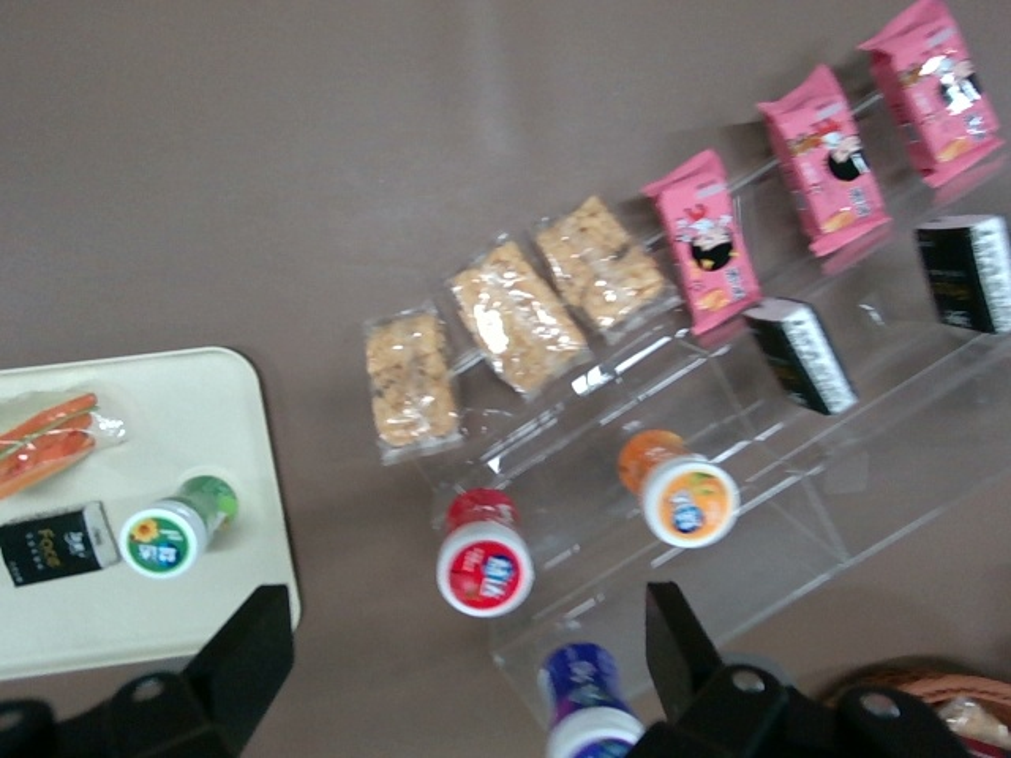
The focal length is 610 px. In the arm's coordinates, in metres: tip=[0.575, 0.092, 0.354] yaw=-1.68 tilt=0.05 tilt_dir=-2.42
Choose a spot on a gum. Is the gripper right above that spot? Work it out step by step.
Gum: pixel (171, 534)
Where the gripper would land: (488, 376)
Gap right in the picture ~ -0.230 m
Gap up in the picture ~ -0.096 m
Picture right, in the arm's axes = (cos(yaw), sin(yaw)) = (cos(-1.68), sin(-1.68)) = (-0.109, -0.994)
Picture up, in the arm's axes = (-sin(yaw), cos(yaw)) = (0.994, -0.109)
Move = gap right * picture right + gap up * picture up = -0.230 * (-0.109, -0.994) + (-0.096) * (0.994, -0.109) = (-0.070, 0.239) m
New position = tip + move = (0.575, 0.092) + (-0.070, 0.239) = (0.505, 0.331) m
Length of the move = sqrt((-0.070)**2 + 0.239**2) = 0.249 m
Lined up (within 0.02 m)? 0.249 >= 0.02, so no
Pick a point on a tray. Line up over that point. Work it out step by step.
Tray: pixel (207, 397)
Where the gripper would land: (488, 376)
Gap right in the picture ~ -0.232 m
Gap up in the picture ~ -0.010 m
Picture right, in the arm's axes = (cos(yaw), sin(yaw)) = (cos(-1.68), sin(-1.68)) = (-0.109, -0.994)
Picture up, in the arm's axes = (-sin(yaw), cos(yaw)) = (0.994, -0.109)
Move = gap right * picture right + gap up * picture up = -0.232 * (-0.109, -0.994) + (-0.010) * (0.994, -0.109) = (0.015, 0.232) m
New position = tip + move = (0.575, 0.092) + (0.015, 0.232) = (0.590, 0.324) m
Length of the move = sqrt(0.015**2 + 0.232**2) = 0.232 m
Lined up before the move (within 0.02 m)? 0.232 >= 0.02, so no
